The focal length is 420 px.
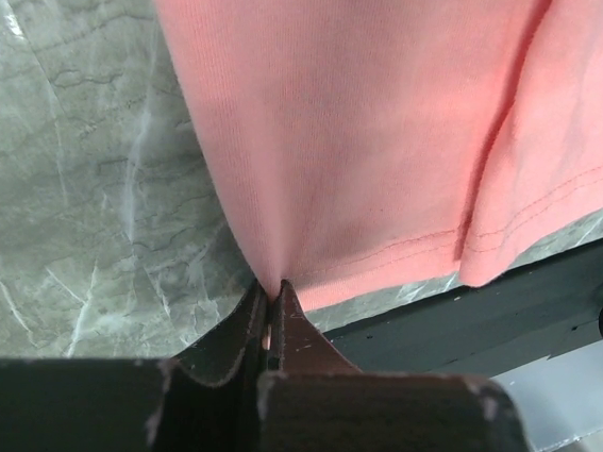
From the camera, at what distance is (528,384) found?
0.33 metres

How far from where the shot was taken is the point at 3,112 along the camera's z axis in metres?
0.09

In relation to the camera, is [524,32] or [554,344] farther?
[554,344]

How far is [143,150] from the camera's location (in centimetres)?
10.2

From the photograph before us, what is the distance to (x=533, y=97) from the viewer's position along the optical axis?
4.72 inches

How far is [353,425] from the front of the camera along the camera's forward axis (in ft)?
0.10

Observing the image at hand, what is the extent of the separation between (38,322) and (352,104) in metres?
0.12

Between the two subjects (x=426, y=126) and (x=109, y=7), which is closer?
(x=109, y=7)

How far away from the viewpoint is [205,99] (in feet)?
0.31

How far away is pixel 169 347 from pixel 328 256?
7.0 cm

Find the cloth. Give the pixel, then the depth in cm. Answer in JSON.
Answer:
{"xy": [377, 141], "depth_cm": 12.0}

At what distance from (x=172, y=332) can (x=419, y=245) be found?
98mm

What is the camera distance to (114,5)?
0.08 m

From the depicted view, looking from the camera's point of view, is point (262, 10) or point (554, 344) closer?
point (262, 10)

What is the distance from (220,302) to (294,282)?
28 mm

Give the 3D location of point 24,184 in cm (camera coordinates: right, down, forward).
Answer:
(-6.6, -1.0, 9.7)

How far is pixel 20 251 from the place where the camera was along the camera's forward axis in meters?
0.11

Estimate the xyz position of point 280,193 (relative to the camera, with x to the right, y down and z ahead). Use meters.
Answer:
(-0.006, -0.009, 0.121)
